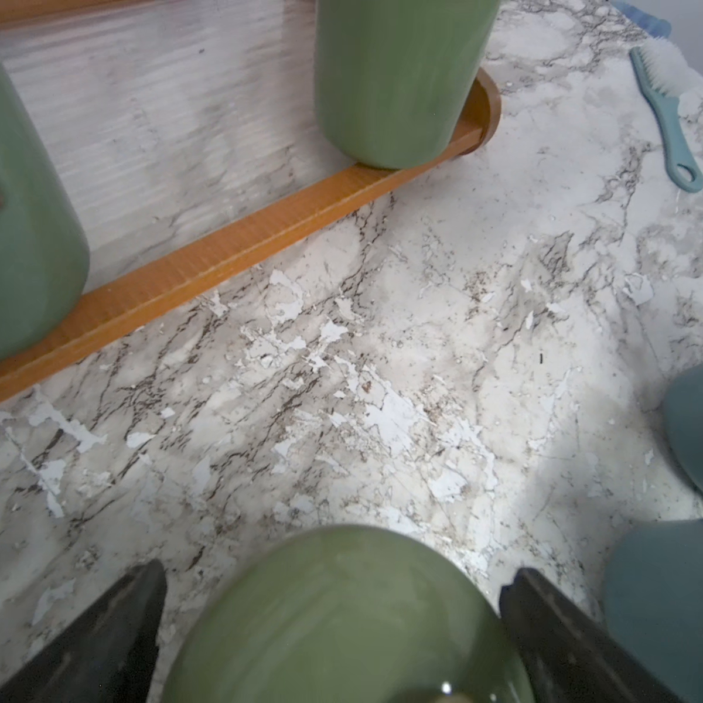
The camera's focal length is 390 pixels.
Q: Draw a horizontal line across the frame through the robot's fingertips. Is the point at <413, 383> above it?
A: Yes.
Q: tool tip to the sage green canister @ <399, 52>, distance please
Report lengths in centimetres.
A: Looks like 16.8 centimetres.
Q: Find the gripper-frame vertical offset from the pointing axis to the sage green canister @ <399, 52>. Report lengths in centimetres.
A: You'd move 11.7 centimetres up.
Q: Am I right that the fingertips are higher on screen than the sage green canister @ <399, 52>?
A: No.
